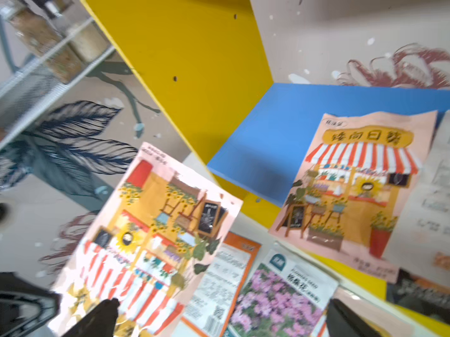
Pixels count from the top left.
the blue board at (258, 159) lateral side relative to the gripper: Right
end effector advance needed to reach the blue board: 9.2 inches
